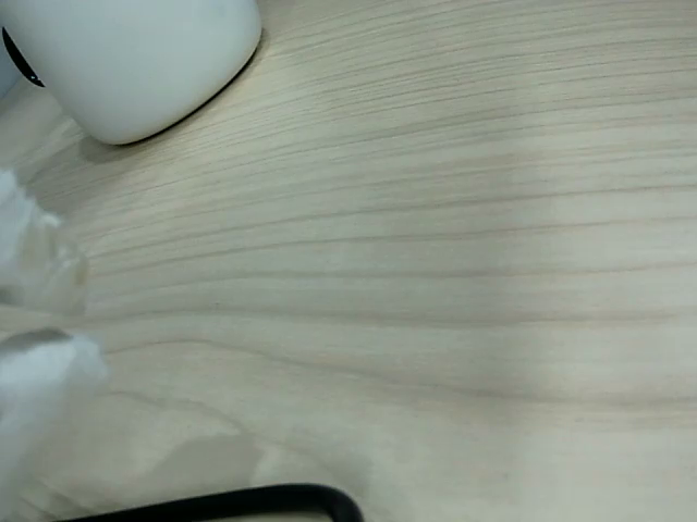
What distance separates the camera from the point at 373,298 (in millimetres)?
125

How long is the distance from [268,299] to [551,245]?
63 millimetres

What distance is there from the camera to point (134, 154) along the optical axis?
0.23 meters

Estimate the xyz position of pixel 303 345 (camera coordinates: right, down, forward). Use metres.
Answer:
(-0.015, 0.014, 0.128)

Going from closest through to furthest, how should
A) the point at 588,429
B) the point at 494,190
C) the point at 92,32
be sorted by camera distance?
the point at 588,429 → the point at 494,190 → the point at 92,32

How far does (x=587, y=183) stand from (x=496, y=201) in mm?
19

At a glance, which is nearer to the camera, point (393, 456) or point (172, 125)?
point (393, 456)

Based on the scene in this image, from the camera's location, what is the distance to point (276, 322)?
136mm

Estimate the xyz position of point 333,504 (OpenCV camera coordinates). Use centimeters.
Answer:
(-0.7, 3.7, 9.8)

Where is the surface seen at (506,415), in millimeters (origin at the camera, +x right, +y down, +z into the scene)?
(20, 22, 97)

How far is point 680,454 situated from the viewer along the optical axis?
0.08m

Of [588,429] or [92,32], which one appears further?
[92,32]

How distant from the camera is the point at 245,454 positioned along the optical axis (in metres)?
0.12

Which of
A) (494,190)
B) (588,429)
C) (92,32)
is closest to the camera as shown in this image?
(588,429)

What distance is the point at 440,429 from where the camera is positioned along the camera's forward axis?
0.10m

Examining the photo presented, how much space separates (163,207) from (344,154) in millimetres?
69

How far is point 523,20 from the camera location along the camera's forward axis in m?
0.15

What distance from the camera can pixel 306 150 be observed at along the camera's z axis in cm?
16.7

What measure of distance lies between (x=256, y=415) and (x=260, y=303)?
0.03 meters

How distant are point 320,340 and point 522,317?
0.04 metres

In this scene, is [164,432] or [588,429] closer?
[588,429]

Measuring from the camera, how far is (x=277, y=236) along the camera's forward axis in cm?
15.2

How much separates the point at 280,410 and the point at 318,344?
0.01m
